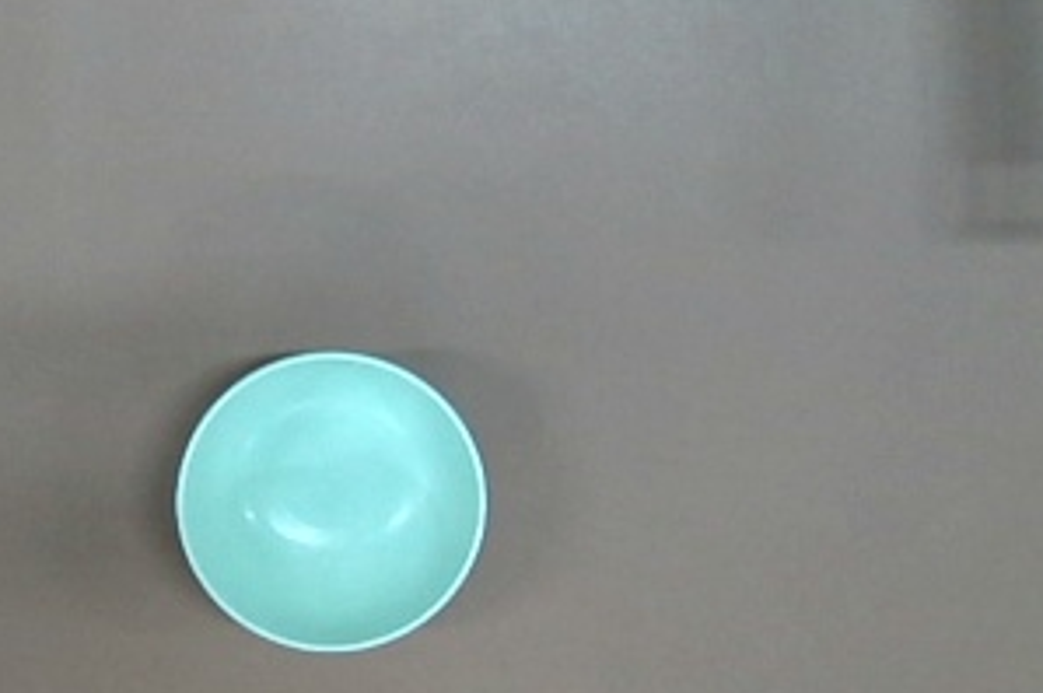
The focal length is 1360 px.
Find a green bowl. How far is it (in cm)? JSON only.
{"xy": [334, 477], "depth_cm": 63.3}
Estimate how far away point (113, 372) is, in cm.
63.4
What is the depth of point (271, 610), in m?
0.612
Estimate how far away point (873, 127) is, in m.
0.613
